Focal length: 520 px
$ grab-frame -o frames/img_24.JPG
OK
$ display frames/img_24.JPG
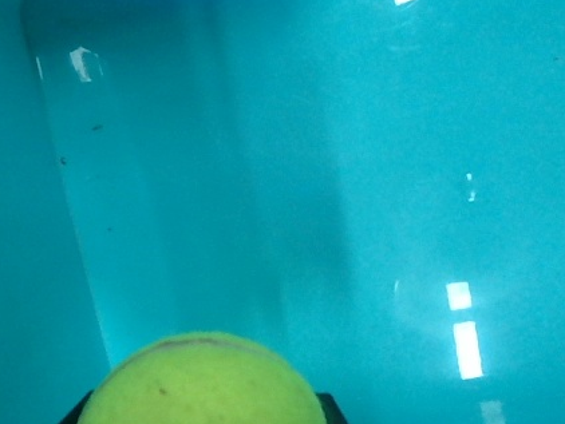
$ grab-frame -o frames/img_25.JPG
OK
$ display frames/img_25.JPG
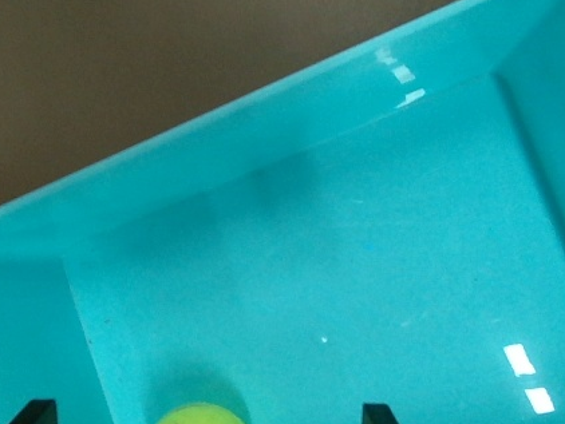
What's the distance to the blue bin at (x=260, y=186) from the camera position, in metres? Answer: 0.318
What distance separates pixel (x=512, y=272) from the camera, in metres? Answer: 0.295
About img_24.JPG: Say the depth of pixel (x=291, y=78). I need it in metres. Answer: 0.199
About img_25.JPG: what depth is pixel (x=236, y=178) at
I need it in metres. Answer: 0.320
